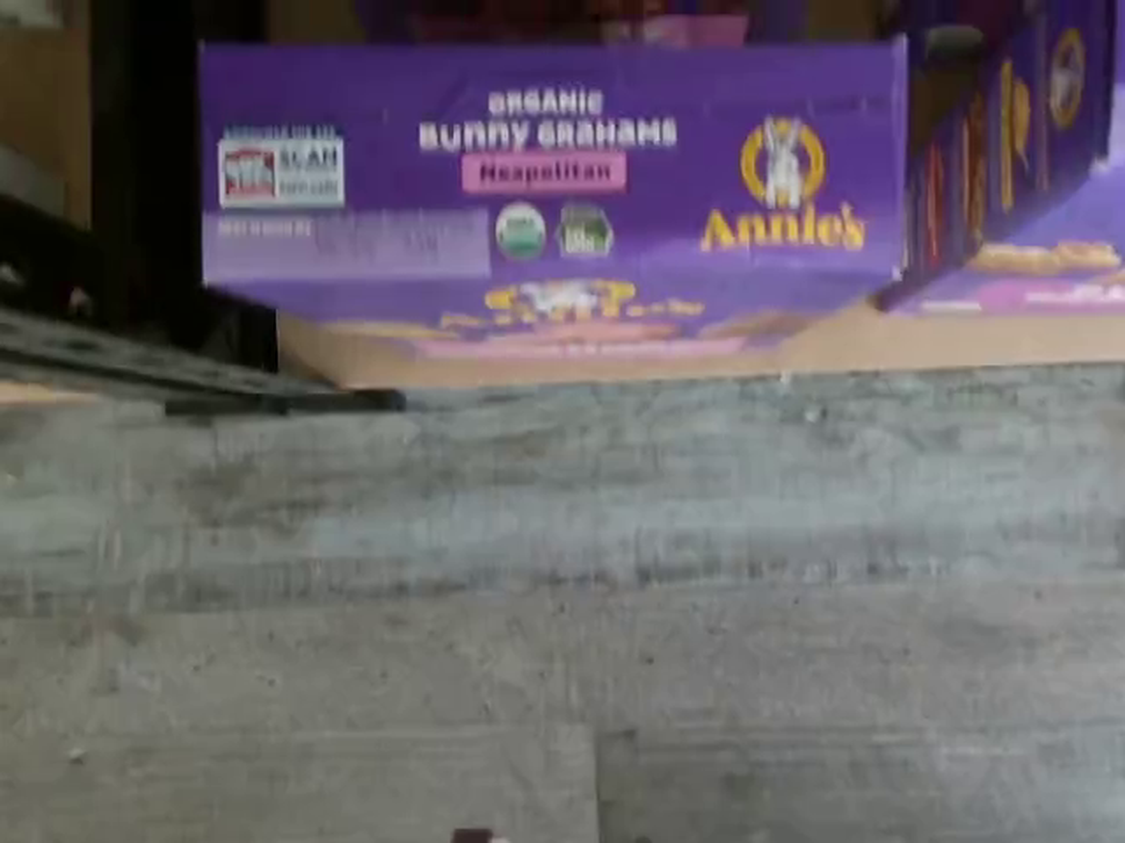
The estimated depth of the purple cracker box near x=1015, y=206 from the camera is 250 mm.
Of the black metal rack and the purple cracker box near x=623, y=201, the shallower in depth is the purple cracker box.
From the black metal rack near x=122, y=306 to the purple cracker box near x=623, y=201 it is 179 mm.
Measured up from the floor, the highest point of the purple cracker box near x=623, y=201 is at 276 mm.
